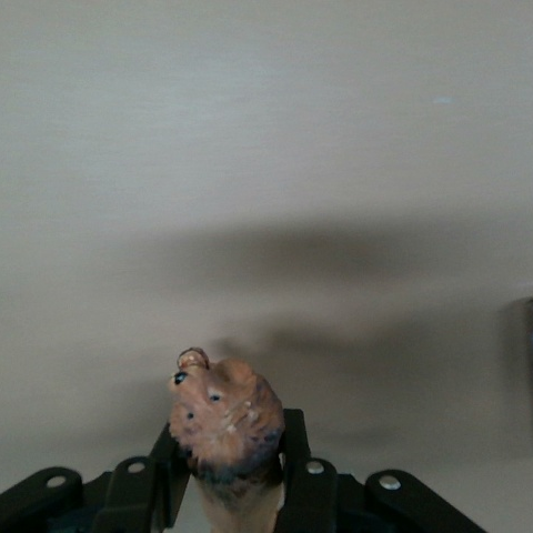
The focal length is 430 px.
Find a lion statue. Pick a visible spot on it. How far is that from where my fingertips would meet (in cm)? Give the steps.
Where the fingertips would meet: at (236, 434), depth ≈ 16.4 cm
Lion statue: at (224, 416), depth ≈ 11.9 cm
Ahead = object depth − fingertip depth = 11.9 − 16.4 = -4.5 cm
Right of the fingertips ≈ 0.0 cm
Down from the fingertips ≈ -2.2 cm
Distance = √(ahead² + right² + down²) = √((-4.5)² + 0.0² + (-2.2)²) = 5.0 cm
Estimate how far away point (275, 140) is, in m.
0.188
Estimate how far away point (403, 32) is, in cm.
18.0
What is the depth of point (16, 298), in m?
0.201
